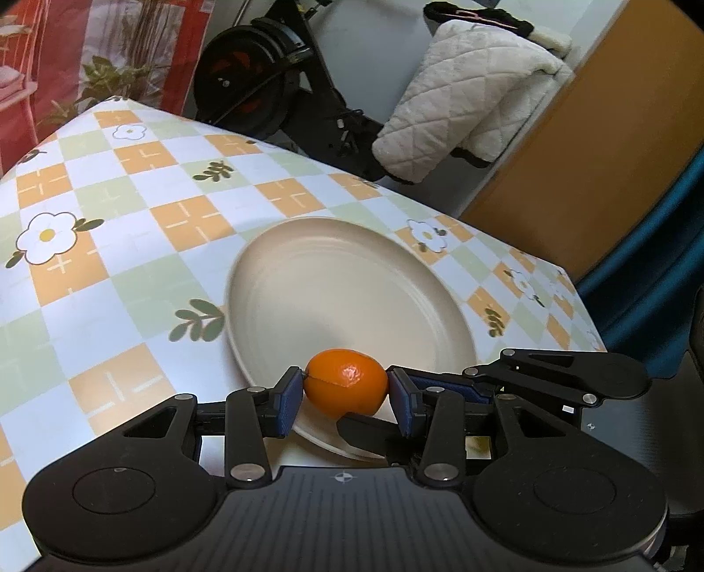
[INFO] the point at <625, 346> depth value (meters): 0.512
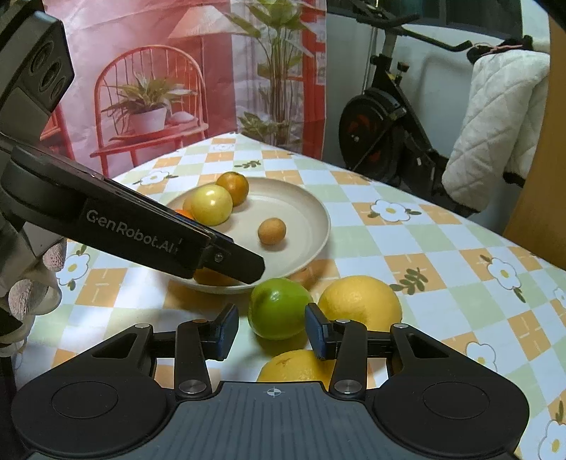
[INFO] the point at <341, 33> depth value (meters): 1.052
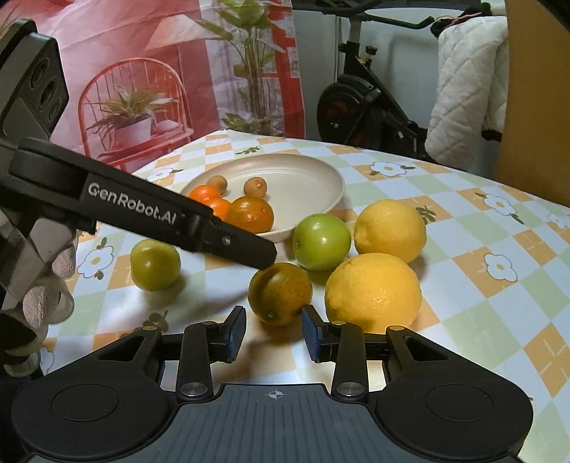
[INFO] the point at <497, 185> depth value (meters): 0.310
